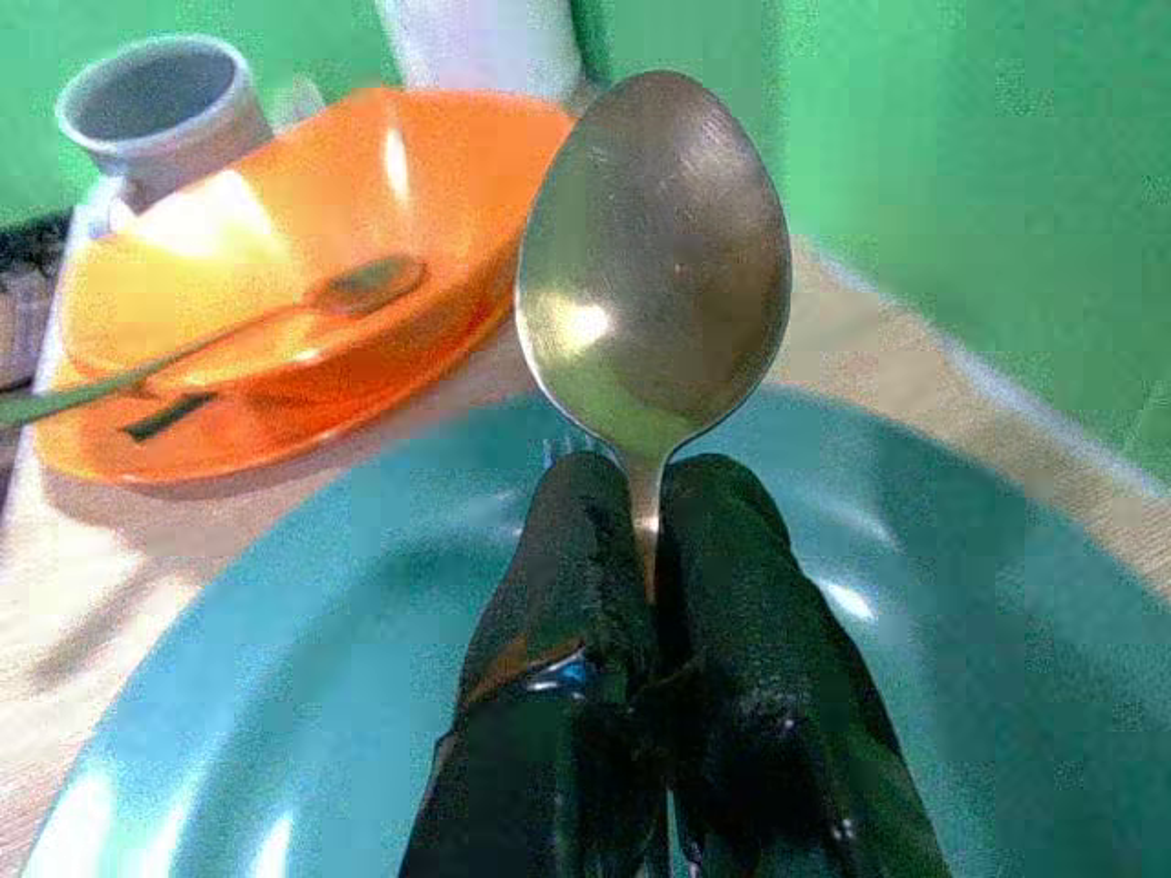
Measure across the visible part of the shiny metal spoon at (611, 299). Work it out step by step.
Actual size ≈ 4.2 cm
Edges: (519, 249), (762, 381)
Apparent size = sqrt((762 - 519)^2 + (381 - 249)^2) = 277 px
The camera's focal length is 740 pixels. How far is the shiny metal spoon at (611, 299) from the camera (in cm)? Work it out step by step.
Depth = focal length * actual size / apparent size = 740 * 4.2 / 277 = 11.2 cm
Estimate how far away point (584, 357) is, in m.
0.112
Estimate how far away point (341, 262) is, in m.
0.300
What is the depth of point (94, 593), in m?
0.231
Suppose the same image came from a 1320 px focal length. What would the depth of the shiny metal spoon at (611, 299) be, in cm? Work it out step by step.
Depth = focal length * actual size / apparent size = 1320 * 4.2 / 277 = 20.0 cm
